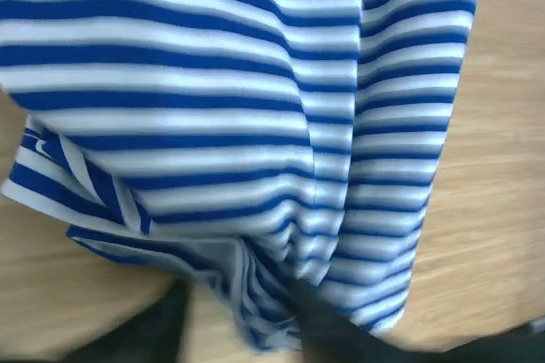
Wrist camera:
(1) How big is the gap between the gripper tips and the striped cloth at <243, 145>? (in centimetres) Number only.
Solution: 6.6
